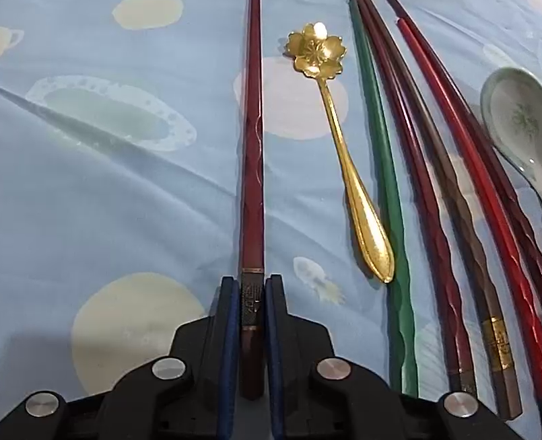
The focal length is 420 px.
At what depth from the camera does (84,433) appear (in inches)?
2.47

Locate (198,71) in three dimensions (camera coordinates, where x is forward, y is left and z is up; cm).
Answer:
(16.6, 3.1, 6.3)

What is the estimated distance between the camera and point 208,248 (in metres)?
0.134

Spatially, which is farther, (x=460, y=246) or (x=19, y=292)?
(x=460, y=246)

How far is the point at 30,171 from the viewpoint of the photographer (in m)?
0.134

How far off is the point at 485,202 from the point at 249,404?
0.404 feet

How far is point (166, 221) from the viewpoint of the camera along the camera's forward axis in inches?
5.33

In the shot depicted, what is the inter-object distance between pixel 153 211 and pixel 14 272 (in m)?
0.053

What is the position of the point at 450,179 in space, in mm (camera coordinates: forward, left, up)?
(160, -75, 15)

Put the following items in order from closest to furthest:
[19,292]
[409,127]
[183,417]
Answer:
[183,417] → [19,292] → [409,127]

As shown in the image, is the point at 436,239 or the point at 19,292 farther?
the point at 436,239

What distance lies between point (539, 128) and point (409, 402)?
6.32 inches

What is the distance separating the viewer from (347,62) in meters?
0.183

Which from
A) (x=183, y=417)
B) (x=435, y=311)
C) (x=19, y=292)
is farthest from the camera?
(x=435, y=311)

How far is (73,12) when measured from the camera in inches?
6.80

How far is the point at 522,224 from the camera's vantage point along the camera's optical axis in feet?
0.515

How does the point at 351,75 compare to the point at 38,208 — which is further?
the point at 351,75

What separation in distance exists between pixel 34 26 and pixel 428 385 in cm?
23.2

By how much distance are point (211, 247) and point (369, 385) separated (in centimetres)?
7.5

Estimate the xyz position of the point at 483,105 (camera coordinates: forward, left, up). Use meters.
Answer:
(0.176, -0.104, 0.053)

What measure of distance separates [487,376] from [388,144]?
0.099m

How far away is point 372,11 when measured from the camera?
0.665 feet

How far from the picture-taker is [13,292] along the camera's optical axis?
0.115 metres
